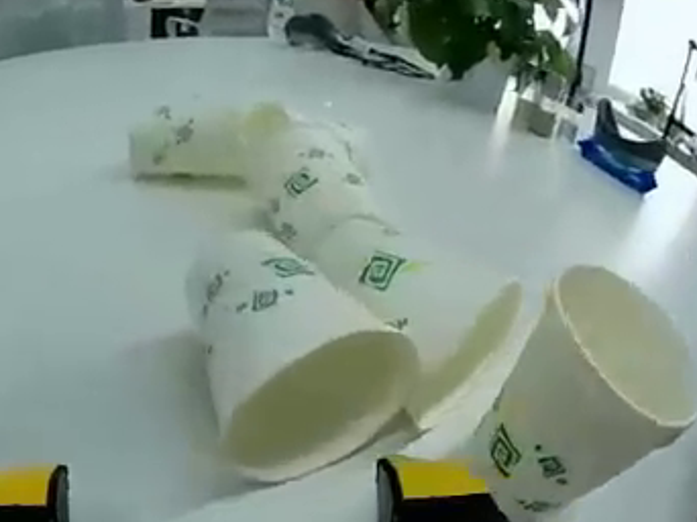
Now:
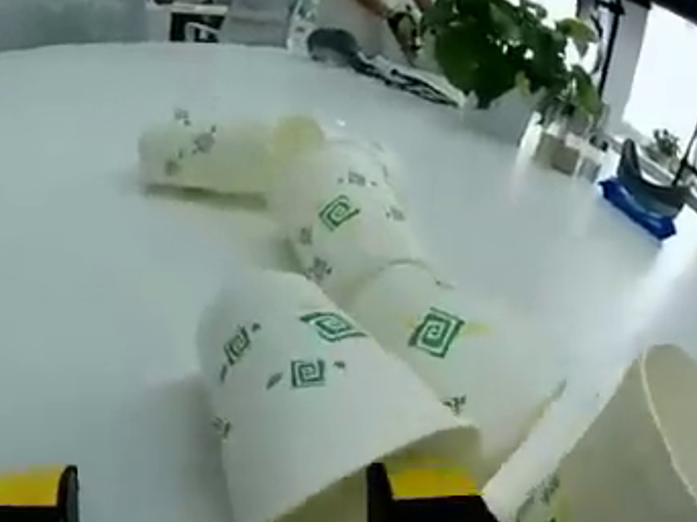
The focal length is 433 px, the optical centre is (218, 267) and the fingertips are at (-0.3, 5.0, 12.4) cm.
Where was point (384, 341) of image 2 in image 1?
[336, 280]
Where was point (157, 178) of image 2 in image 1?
[146, 169]
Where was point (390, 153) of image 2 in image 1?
[356, 130]
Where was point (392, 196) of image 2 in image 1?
[350, 165]
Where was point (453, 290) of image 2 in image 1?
[398, 235]
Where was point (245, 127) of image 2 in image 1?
[223, 117]
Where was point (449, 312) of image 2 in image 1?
[392, 253]
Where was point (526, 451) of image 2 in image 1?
[484, 383]
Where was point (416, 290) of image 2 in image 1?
[366, 238]
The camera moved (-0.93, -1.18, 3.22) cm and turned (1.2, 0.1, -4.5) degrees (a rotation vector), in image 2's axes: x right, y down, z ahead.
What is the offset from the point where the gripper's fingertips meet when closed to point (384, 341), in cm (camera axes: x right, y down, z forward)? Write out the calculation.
Match in image 1: (336, 280)
Lens distortion: too large to triangulate
Depth by eye ≈ 14.4 cm
Right of the camera ≈ 5.9 cm
Down from the camera ≈ 2.6 cm
Offset = (right, down, depth) − fingertips = (5.9, 2.6, 14.4) − (-0.3, 5.0, 12.4) = (6.2, -2.4, 2.0) cm
Would the fingertips close on that exact spot? no
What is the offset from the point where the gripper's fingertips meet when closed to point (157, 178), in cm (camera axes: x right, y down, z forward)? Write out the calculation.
Match in image 1: (146, 169)
Lens distortion: small
Corrected for the turn = (146, 169) rotated by (-1.2, -0.1, 4.5) degrees = (153, 173)
Disparity in y = 173 − 178 = -5 px, too small to triangulate
Depth by eye ≈ 28.8 cm
Right of the camera ≈ -4.1 cm
Down from the camera ≈ -6.1 cm
Offset = (right, down, depth) − fingertips = (-4.1, -6.1, 28.8) − (-0.3, 5.0, 12.4) = (-3.8, -11.1, 16.4) cm
Would the fingertips close on that exact spot? no
